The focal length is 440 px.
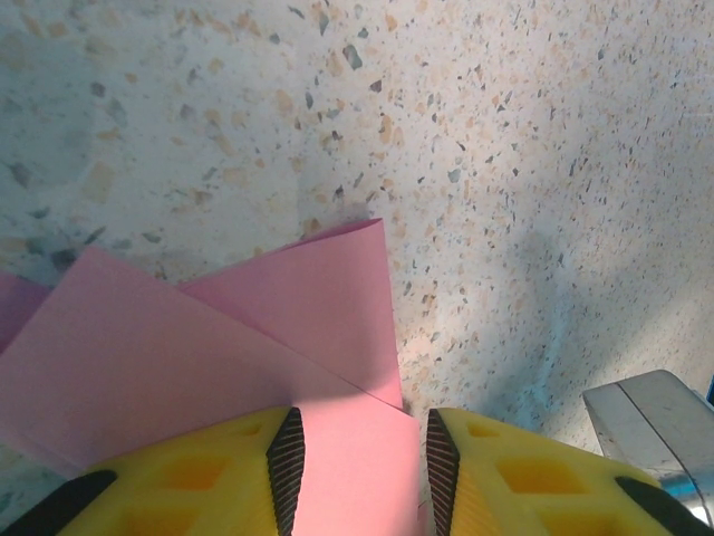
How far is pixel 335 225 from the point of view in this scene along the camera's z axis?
8.8 cm

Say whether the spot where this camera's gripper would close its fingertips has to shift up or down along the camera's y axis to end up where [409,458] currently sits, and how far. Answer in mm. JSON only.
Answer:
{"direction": "down", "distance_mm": 21}

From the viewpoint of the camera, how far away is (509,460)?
6.8 cm

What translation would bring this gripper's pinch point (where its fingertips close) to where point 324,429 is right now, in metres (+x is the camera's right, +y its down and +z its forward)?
(-0.009, 0.003, 0.007)

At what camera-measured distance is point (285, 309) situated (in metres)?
0.09

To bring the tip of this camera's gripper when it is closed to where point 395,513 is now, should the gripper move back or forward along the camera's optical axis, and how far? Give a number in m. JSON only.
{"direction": "forward", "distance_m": 0.036}

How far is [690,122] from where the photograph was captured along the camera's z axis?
210 mm

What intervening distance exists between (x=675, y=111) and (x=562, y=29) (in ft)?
0.37

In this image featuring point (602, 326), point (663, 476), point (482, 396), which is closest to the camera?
point (663, 476)

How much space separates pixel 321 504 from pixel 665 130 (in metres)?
0.21

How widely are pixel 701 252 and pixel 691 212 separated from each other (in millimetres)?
58

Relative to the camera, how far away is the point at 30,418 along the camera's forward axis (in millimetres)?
62

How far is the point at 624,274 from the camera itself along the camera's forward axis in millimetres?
204

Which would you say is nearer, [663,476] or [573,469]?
[573,469]

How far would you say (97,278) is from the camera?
0.06 m

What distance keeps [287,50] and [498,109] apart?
0.06 meters

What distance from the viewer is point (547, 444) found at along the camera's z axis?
0.231 ft

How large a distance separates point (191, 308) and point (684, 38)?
220mm

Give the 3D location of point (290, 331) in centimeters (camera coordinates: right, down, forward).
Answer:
(-1.3, 1.3, 8.8)

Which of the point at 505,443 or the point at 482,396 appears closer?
the point at 505,443

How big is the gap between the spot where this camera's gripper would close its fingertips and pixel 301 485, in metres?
0.02

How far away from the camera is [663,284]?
25.0 centimetres

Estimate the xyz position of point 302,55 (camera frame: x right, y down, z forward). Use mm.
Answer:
(-9, -37, 75)

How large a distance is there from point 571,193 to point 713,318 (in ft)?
1.08

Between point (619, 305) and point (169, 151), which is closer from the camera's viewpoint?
point (169, 151)

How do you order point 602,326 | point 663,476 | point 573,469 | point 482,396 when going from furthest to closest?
point 602,326 > point 482,396 > point 663,476 > point 573,469

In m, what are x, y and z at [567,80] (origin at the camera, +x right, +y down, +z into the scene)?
(0.064, -0.056, 0.130)
